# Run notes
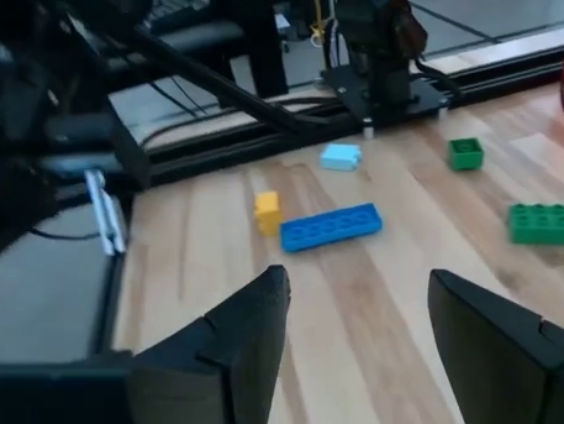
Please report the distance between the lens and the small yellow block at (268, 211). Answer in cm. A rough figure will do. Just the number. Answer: 39
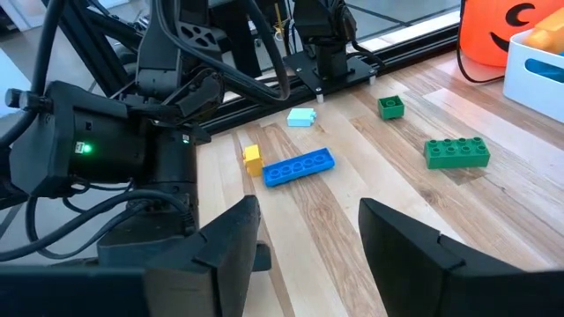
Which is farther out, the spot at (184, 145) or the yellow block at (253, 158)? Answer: yellow block at (253, 158)
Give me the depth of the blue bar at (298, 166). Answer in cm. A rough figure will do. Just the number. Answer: 40
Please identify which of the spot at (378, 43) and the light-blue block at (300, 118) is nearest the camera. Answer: light-blue block at (300, 118)
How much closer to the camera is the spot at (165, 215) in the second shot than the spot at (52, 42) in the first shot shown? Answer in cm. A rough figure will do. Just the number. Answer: 7
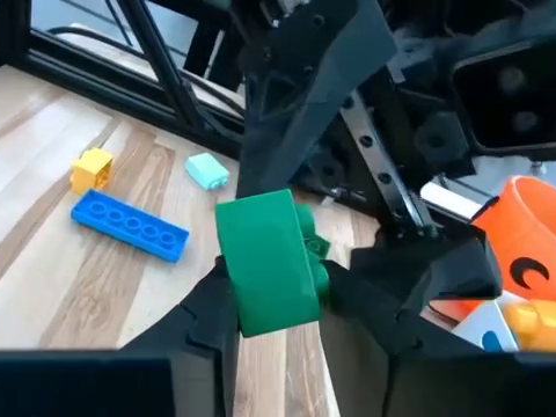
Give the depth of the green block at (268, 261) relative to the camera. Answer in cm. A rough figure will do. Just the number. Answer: 9
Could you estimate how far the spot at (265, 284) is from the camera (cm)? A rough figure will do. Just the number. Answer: 9
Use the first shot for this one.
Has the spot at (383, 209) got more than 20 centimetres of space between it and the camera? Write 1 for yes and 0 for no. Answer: 1
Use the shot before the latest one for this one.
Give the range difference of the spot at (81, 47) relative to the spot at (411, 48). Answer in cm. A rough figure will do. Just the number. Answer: -21
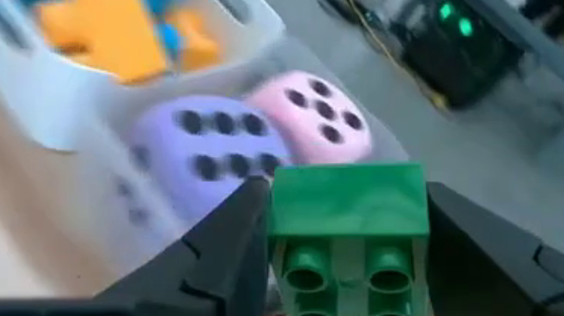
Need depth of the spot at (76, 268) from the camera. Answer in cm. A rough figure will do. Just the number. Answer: 28
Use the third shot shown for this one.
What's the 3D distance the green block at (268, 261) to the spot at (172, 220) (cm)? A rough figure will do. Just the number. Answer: 28
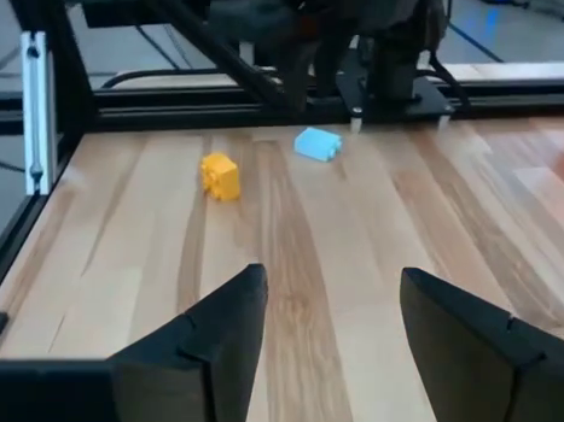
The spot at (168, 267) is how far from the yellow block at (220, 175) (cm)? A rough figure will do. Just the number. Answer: 9
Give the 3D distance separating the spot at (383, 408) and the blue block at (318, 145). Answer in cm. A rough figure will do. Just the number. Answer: 26
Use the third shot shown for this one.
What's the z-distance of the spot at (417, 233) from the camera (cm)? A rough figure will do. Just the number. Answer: 19
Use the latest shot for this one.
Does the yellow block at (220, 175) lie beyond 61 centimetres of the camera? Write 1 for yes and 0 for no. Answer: 0
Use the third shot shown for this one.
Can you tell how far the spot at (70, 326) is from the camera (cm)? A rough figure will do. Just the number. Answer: 24
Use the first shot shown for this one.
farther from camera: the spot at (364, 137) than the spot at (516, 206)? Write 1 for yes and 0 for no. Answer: 1
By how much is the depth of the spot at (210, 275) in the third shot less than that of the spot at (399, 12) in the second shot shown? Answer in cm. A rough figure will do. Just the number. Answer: 328
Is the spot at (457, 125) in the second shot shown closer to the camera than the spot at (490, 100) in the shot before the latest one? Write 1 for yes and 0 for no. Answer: 1
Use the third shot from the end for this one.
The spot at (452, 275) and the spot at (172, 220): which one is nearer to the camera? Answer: spot at (452, 275)
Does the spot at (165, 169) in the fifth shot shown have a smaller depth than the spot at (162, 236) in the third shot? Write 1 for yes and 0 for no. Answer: 0
